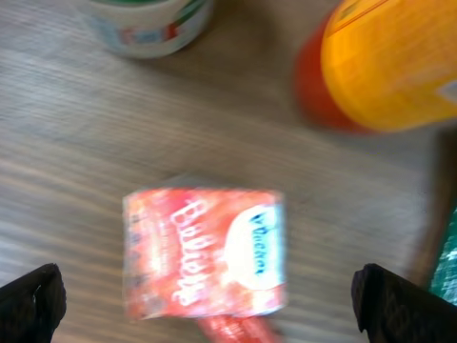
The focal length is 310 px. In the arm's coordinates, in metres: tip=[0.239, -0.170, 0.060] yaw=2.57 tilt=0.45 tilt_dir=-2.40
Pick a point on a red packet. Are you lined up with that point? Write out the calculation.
Red packet: pixel (206, 232)
Going straight down, the gripper lands at: (200, 247)
Gap right in the image: about 0.003 m
Gap up in the image: about 0.007 m
Image right, in the arm's axes = (cos(yaw), sin(yaw)) = (cos(2.57), sin(2.57)) = (-0.841, 0.541)
Image up, in the arm's axes = (-sin(yaw), cos(yaw)) = (-0.541, -0.841)
Move = gap right * image right + gap up * image up = 0.003 * (-0.841, 0.541) + 0.007 * (-0.541, -0.841) = (-0.006, -0.004) m
Goal = tip + move = (0.239, -0.170) + (-0.006, -0.004) = (0.233, -0.174) m
Length of the move = sqrt((-0.006)^2 + (-0.004)^2) = 0.007 m
Lined up (within 0.02 m)? 0.007 < 0.02, so yes
